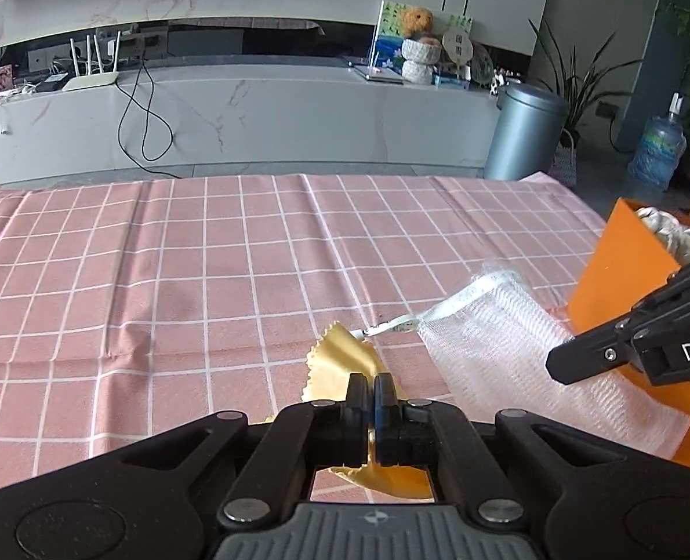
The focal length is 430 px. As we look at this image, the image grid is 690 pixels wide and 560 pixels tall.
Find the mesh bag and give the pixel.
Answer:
(512,352)

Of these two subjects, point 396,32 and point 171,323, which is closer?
point 171,323

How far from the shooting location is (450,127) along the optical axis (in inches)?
59.47

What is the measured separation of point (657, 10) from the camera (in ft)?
4.83

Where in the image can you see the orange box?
(611, 264)

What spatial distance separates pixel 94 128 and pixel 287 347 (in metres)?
1.32

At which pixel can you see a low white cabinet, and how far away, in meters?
[257,120], 1.339 meters

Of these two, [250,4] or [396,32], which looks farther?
[396,32]

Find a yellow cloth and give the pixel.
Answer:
(341, 363)

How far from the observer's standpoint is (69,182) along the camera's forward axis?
1224 mm

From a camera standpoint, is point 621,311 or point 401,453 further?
point 621,311

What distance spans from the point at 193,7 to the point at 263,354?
58.24 inches

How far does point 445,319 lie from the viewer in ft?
0.73

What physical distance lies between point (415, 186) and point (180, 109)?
1.06 meters

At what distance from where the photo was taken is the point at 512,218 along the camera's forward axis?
1.539 feet

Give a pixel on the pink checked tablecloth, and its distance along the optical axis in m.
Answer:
[141, 276], 0.321 m

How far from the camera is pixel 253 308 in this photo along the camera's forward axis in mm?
310

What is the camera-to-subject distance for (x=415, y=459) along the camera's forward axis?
9.7cm

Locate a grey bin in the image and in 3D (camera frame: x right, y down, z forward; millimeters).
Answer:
(528, 132), at (635, -520, 1356)

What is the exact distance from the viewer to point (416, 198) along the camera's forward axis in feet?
1.56

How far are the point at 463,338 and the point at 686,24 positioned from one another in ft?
8.13

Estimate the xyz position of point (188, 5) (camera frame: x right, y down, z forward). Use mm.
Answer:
(-570, -962, 1232)

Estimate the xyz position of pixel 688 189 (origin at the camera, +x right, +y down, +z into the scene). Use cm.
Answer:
(209.2, -56.2, 199.4)
